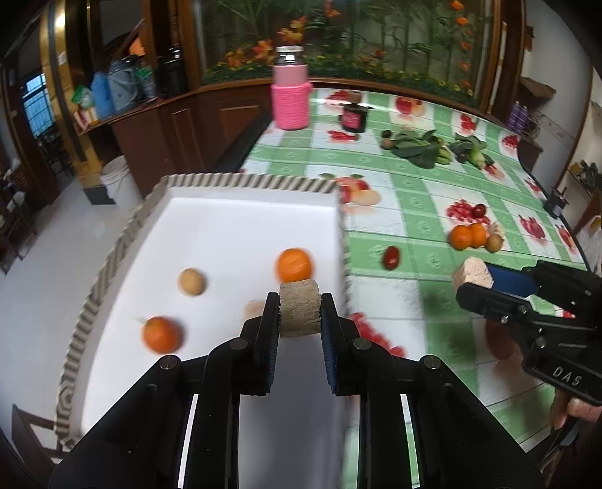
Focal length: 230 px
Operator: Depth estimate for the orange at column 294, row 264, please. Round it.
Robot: About 19 cm.
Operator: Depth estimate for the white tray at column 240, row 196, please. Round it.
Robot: About 27 cm.
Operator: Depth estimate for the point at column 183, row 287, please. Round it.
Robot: About 18 cm.
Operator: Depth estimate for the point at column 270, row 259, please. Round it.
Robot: About 22 cm.
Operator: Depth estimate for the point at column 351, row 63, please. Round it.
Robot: About 97 cm.
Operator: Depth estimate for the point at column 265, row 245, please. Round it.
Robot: About 23 cm.
